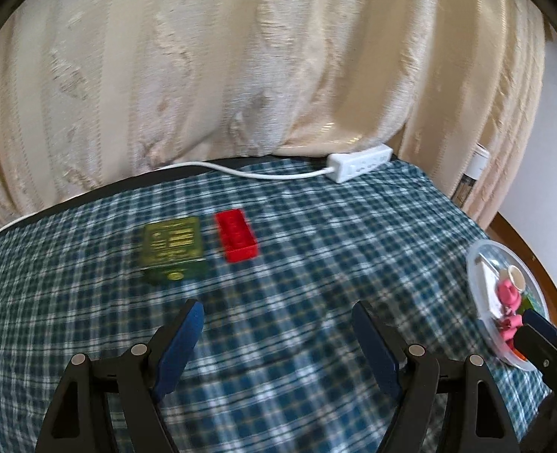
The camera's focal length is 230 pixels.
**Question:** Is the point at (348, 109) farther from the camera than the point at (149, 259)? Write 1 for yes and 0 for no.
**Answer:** 1

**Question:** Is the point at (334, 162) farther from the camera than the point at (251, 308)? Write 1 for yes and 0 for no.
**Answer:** 1

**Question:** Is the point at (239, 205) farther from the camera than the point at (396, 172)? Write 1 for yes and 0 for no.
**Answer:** 0

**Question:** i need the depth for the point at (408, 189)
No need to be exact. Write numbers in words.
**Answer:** Thirty-nine centimetres.

